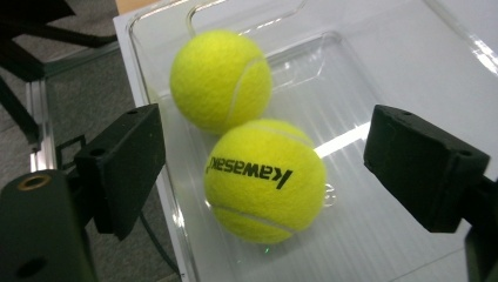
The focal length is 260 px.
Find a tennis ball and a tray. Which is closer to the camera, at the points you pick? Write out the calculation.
Tennis ball: at (264, 174), depth ≈ 12.2 cm
Tray: at (359, 53), depth ≈ 20.9 cm
Compare the depths: 12.2 < 20.9
Closer: tennis ball
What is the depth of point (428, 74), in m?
0.197
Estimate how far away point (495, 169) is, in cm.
16.7
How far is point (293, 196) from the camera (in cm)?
12.4
